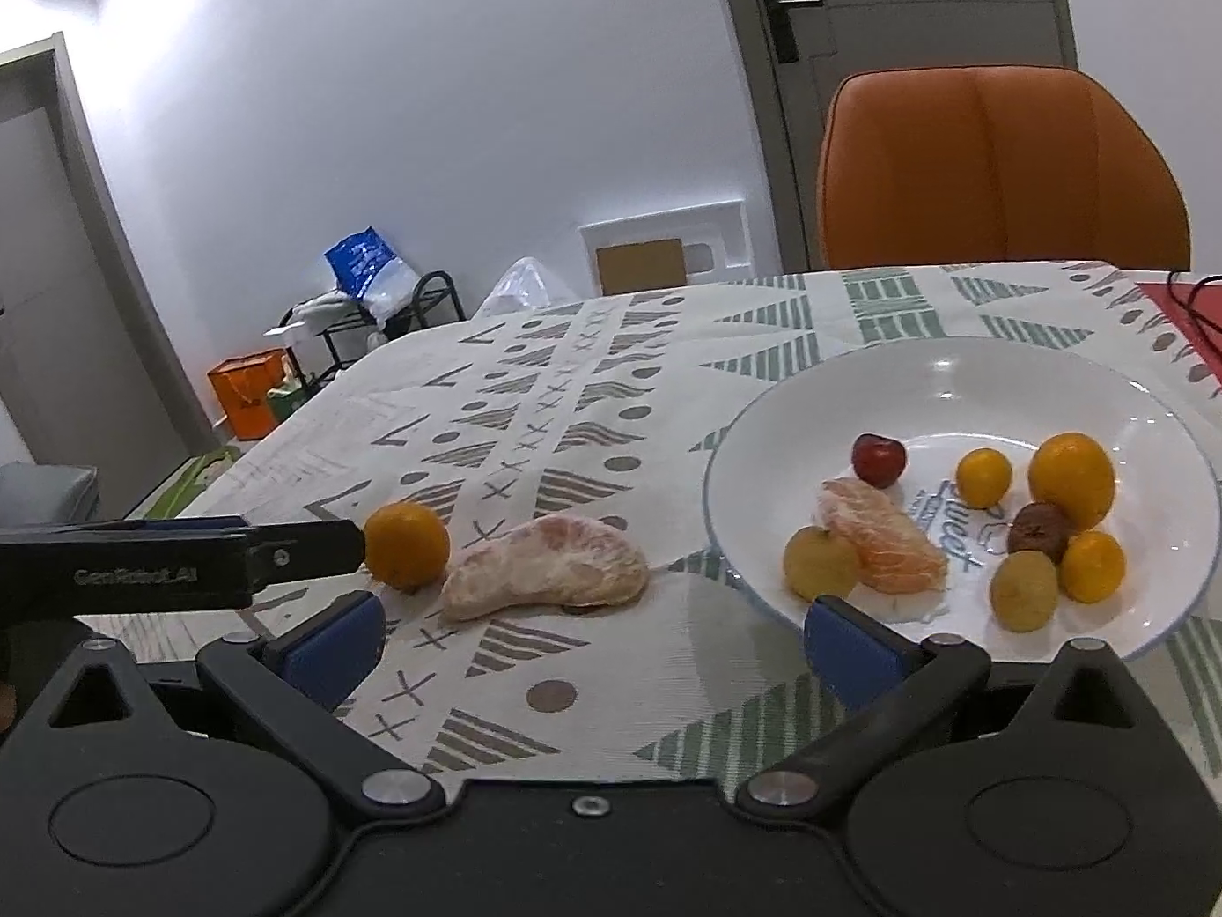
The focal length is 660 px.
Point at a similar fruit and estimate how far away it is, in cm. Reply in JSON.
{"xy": [408, 541], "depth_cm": 28.3}
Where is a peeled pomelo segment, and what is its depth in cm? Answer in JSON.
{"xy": [902, 560], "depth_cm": 20.5}
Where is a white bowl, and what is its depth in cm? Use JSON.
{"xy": [946, 397], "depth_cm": 27.8}
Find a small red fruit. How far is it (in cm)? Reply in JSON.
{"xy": [878, 461], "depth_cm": 25.4}
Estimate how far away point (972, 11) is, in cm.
113.6
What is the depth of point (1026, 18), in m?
1.088
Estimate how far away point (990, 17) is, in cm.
112.5
